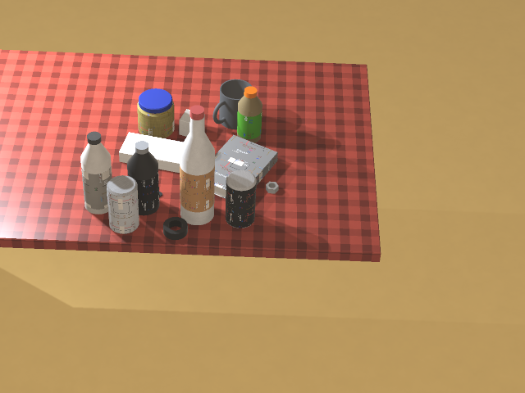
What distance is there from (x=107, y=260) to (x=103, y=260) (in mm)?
13

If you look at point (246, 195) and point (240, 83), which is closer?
point (246, 195)

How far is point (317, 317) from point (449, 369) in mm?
417

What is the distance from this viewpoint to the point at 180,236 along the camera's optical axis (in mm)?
2634

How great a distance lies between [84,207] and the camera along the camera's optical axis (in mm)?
2704

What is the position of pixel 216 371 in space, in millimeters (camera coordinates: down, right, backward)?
(499, -132, -3419)

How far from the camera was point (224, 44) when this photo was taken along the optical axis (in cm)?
457.1

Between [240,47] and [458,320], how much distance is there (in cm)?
150.4

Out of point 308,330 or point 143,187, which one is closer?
point 143,187

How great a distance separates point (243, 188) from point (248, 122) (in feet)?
0.97

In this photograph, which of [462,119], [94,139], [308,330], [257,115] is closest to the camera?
[94,139]

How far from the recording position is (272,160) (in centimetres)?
281.2

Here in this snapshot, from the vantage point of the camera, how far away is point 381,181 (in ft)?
13.24

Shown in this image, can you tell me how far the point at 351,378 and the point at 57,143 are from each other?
1131mm

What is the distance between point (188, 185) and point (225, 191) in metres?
0.09

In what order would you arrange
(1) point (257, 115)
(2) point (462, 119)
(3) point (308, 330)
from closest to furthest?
1. (1) point (257, 115)
2. (3) point (308, 330)
3. (2) point (462, 119)

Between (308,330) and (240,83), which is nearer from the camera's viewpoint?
(240,83)

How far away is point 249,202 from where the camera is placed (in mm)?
2623

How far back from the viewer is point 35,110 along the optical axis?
2950 mm

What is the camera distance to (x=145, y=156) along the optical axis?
8.533ft

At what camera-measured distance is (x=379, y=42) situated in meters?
4.62

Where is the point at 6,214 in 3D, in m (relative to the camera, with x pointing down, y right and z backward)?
(0.039, -0.571, -2.680)

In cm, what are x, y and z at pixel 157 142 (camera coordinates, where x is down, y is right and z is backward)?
(-12.7, -24.7, -283.0)
